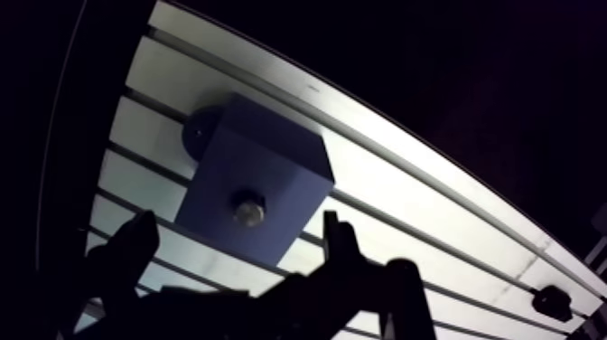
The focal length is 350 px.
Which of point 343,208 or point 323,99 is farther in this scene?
point 343,208

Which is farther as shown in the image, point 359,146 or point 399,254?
point 399,254

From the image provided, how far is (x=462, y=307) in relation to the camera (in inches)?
14.87

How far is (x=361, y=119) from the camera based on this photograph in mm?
256

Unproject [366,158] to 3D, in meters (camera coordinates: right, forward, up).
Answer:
(0.053, 0.272, 0.016)

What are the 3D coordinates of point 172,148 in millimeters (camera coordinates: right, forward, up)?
(-101, 260, 24)

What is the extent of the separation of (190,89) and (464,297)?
1.249ft

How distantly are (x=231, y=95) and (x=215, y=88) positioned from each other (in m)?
0.013

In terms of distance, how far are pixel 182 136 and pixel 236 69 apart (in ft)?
0.207

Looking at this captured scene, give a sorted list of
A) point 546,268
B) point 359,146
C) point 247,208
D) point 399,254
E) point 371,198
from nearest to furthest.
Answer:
point 247,208, point 359,146, point 371,198, point 399,254, point 546,268

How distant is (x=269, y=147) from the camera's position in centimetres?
19.2

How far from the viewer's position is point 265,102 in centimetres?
24.7

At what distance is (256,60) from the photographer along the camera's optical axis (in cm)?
23.1

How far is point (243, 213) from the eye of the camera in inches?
7.79

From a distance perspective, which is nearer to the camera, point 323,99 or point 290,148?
point 290,148

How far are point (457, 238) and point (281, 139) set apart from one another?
0.714 feet

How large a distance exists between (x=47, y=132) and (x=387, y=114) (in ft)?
0.956

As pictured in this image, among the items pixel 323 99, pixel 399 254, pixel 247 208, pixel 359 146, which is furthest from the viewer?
pixel 399 254

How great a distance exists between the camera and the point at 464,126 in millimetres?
265

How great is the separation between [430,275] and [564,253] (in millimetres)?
210

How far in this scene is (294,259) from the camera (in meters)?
0.319

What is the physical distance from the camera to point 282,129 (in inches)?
8.89

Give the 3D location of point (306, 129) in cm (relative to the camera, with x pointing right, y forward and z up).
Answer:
(0.5, 25.4, 3.6)
